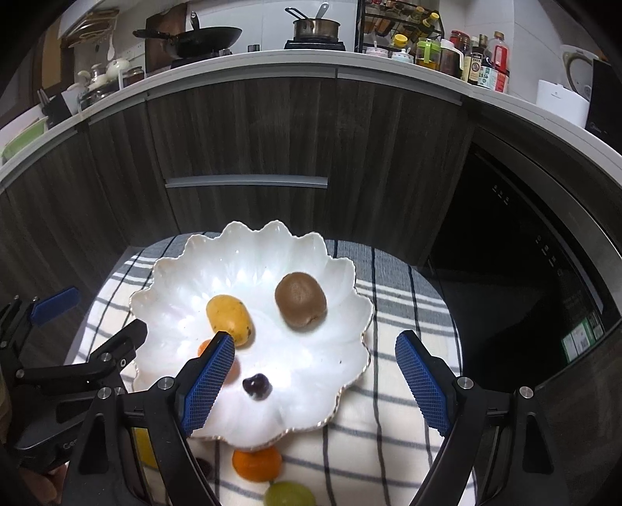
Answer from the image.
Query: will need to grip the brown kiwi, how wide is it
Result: 5.4 centimeters
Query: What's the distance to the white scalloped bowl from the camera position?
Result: The depth is 28.9 centimeters.
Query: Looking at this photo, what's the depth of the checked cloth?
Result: Roughly 19.9 centimeters.
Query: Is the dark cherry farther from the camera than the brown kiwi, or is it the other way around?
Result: The brown kiwi.
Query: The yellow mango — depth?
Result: It's roughly 25.9 centimeters from the lens.
